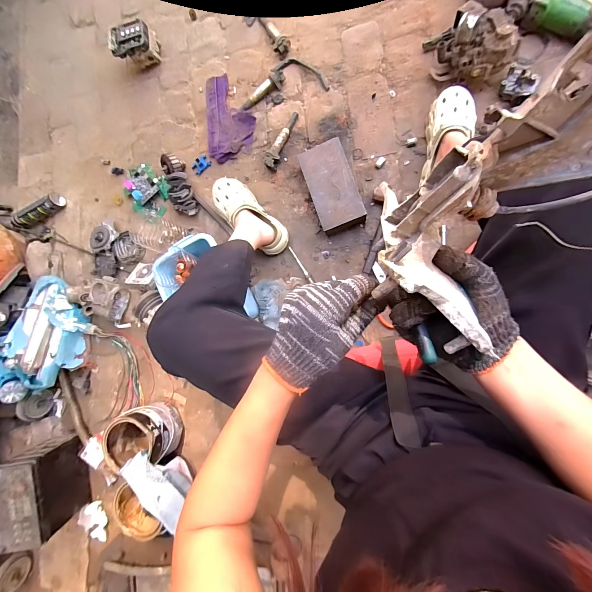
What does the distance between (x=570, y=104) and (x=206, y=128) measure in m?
0.951

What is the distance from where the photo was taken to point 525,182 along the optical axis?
0.208m

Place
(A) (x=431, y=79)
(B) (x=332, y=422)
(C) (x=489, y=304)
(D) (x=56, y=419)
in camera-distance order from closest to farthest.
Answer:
(C) (x=489, y=304)
(B) (x=332, y=422)
(A) (x=431, y=79)
(D) (x=56, y=419)

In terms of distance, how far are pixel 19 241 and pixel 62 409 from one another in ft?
2.021

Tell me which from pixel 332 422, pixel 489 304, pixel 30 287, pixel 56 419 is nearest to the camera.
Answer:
pixel 489 304

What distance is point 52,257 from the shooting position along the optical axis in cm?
102.0

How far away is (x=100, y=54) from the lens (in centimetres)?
94.2

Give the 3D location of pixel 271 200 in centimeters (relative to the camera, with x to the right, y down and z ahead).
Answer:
(-7.3, -28.4, 85.2)

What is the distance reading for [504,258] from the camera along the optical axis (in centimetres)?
34.7

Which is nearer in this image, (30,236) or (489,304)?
(489,304)

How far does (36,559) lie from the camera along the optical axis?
101.1cm

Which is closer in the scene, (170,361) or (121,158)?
(170,361)

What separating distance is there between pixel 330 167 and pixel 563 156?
0.616m

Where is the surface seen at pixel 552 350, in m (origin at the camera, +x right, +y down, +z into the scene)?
(0.309, 0.066, 0.344)

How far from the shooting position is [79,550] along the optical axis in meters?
0.984

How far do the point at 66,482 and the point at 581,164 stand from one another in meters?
1.346

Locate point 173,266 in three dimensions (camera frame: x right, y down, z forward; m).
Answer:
(-0.328, -0.080, 0.768)

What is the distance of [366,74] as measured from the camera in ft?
2.553

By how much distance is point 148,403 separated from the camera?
3.106 ft

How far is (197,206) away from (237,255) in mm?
351

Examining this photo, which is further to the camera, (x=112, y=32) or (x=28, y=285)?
(x=28, y=285)

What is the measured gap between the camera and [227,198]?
80.4 centimetres

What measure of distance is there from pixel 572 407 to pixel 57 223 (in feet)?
4.562
